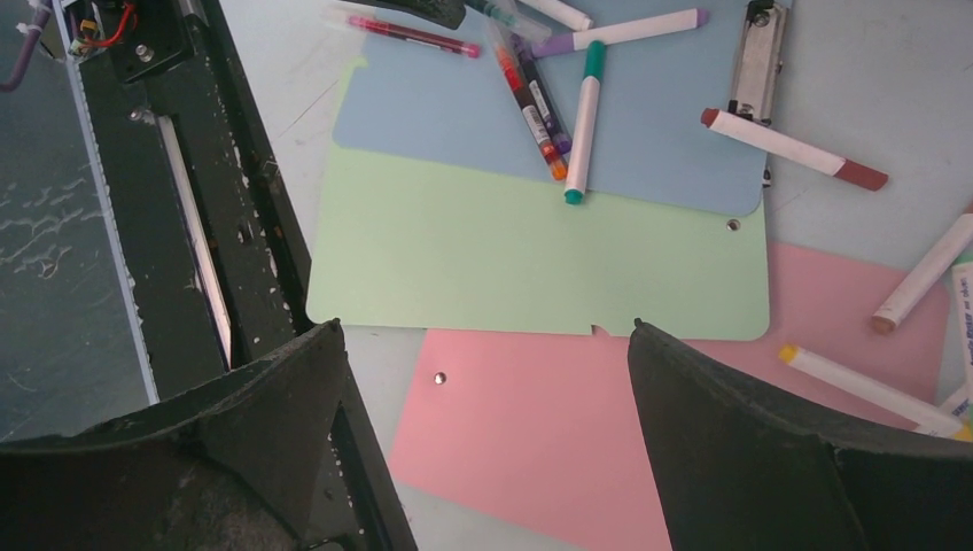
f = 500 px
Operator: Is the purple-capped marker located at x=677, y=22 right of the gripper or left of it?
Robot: right
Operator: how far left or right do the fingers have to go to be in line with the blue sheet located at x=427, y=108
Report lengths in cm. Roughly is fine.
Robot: 5 cm to the left
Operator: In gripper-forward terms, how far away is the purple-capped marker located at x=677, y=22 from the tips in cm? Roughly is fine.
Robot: 27 cm
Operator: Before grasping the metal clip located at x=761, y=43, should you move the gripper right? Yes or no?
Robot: yes
